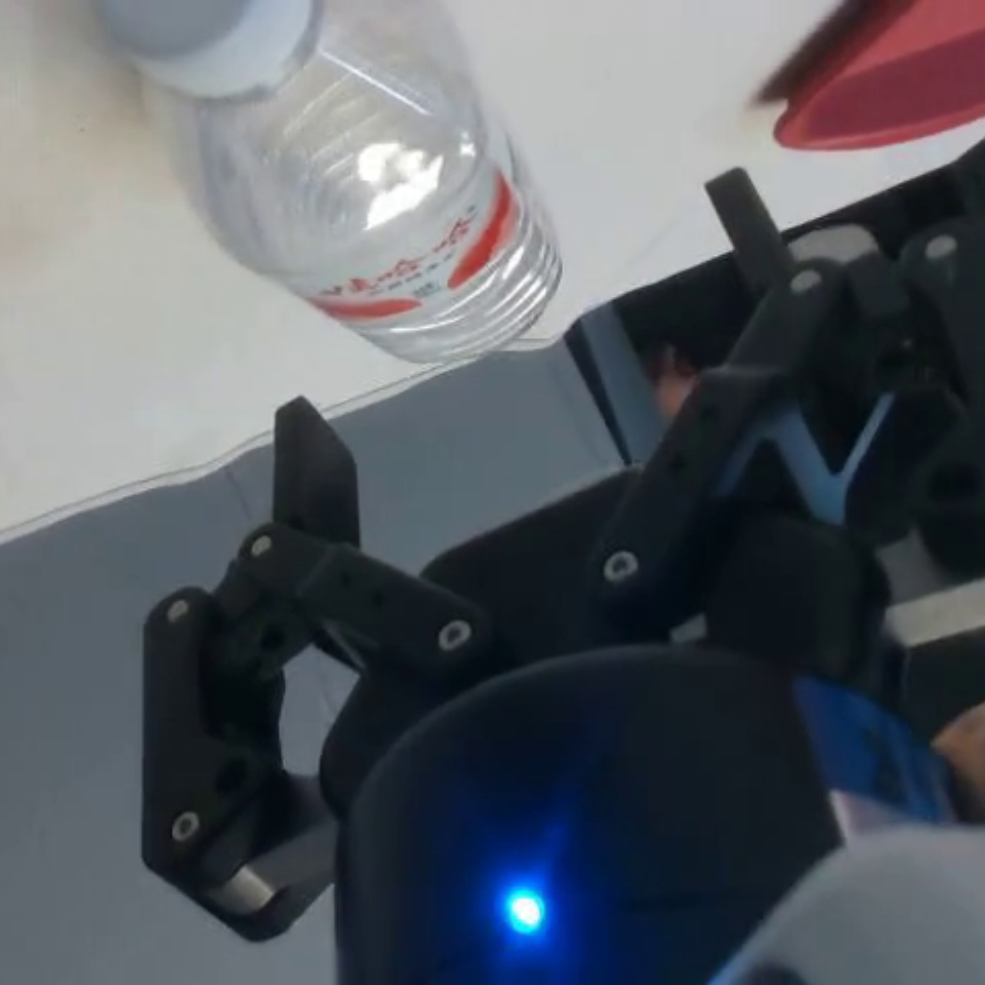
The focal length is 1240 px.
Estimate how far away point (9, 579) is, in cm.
118.6
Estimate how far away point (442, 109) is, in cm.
22.7
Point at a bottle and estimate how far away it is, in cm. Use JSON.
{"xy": [364, 195], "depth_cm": 22.9}
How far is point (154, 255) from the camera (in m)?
0.362
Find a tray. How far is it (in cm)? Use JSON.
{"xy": [908, 85], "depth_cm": 50.8}
